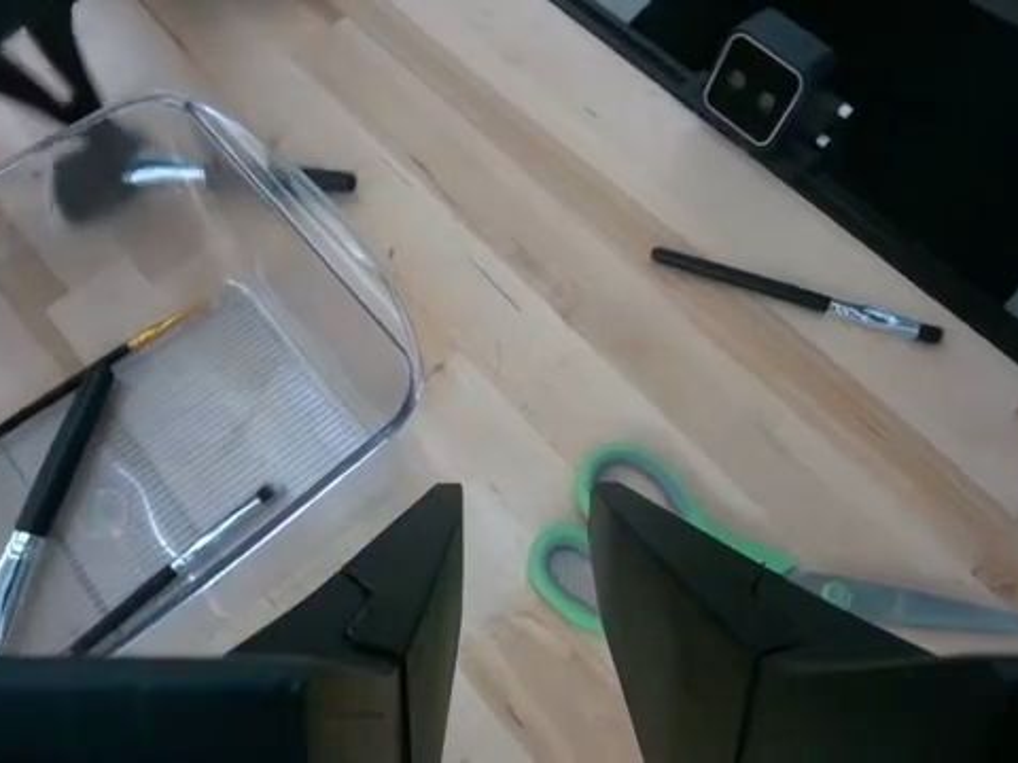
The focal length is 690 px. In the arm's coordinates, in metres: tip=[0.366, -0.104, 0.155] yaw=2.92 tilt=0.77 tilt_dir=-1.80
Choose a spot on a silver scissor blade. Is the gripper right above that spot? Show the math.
Silver scissor blade: pixel (891, 605)
Spot straight below the gripper: (493, 616)
Offset right in the image ≈ 0.154 m
Offset up in the image ≈ 0.002 m
Image right, in the arm's axes = (cos(yaw), sin(yaw)) = (cos(2.92), sin(2.92)) = (-0.976, 0.220)
Image up, in the arm's axes = (-sin(yaw), cos(yaw)) = (-0.220, -0.976)
Move = offset right · image right + offset up · image up = 0.154 · (-0.976, 0.220) + 0.002 · (-0.220, -0.976) = (-0.151, 0.032) m
New position = tip + move = (0.366, -0.104) + (-0.151, 0.032) = (0.215, -0.072) m
Length of the move = √((-0.151)² + 0.032²) = 0.154 m
Lined up (within 0.02 m)? 0.154 ≥ 0.02, so no
